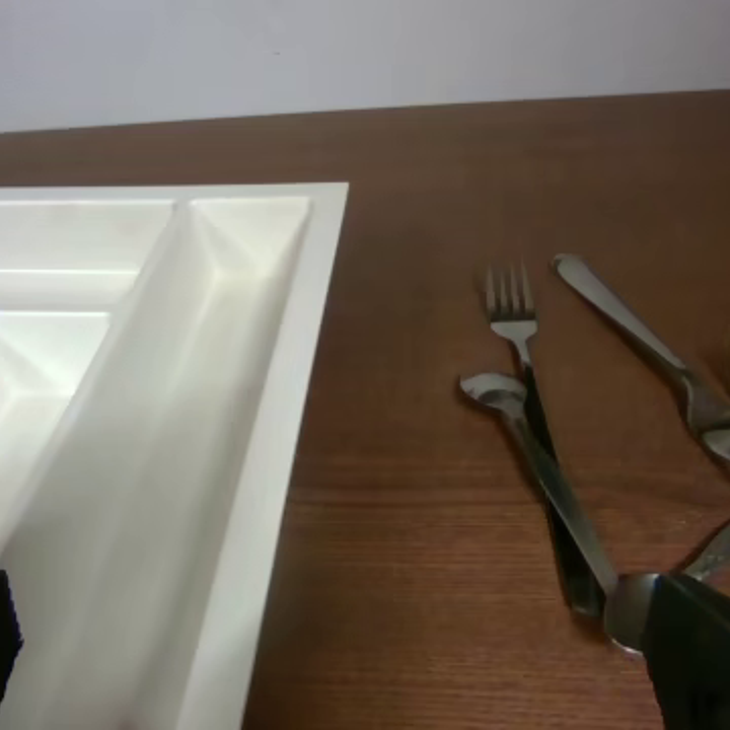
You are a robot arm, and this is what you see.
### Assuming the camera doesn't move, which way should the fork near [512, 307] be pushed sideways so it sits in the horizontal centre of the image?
left

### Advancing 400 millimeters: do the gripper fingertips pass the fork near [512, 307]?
yes

